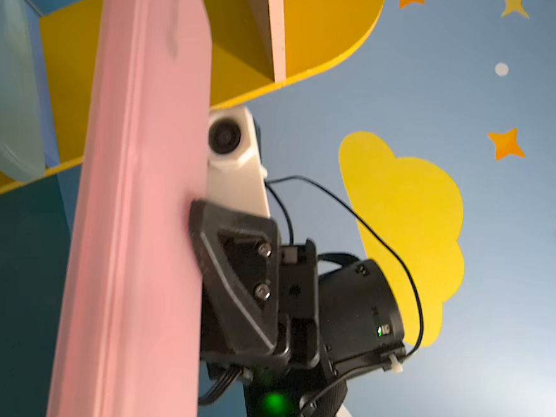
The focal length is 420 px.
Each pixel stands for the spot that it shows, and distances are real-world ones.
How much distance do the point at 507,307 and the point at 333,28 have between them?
0.555 metres

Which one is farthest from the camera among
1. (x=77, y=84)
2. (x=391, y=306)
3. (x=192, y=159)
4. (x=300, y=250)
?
(x=77, y=84)

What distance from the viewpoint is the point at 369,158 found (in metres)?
0.810

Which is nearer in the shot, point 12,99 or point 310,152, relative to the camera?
point 12,99

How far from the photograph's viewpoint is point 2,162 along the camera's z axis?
0.310 m

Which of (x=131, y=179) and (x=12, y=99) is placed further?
(x=12, y=99)

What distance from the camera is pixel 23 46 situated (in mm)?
379

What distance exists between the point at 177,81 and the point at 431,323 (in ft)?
2.353

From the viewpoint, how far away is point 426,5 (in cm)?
83.7

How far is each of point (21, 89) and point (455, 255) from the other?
708mm

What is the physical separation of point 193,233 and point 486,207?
74.0 cm

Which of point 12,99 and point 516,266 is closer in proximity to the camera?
point 12,99

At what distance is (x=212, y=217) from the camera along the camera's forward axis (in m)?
0.172

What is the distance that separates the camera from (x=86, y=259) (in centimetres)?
11.6

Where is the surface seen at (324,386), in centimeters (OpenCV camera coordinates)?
(2.8, 11.5, 30.7)

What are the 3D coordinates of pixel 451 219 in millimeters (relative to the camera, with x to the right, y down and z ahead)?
(282, 19, 801)

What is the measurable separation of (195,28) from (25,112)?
0.248 meters

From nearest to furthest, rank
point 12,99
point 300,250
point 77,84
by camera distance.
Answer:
point 300,250
point 12,99
point 77,84

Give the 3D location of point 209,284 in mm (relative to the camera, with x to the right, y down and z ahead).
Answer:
(-30, 30, 177)

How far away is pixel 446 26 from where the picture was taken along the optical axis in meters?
0.834

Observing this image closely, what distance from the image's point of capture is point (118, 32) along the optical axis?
139 mm

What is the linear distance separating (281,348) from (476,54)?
772mm

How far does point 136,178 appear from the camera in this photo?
126 mm
